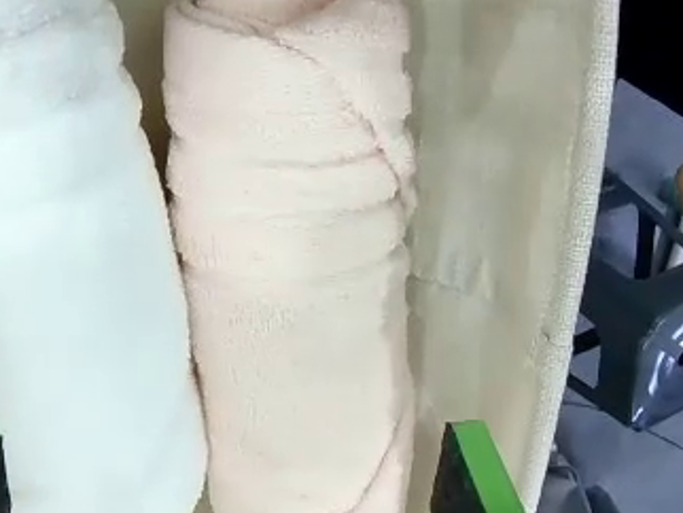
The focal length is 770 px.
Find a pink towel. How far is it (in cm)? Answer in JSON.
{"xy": [285, 62], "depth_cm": 18.9}
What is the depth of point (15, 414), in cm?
20.8
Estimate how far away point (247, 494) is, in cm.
24.8
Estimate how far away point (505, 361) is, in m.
0.239
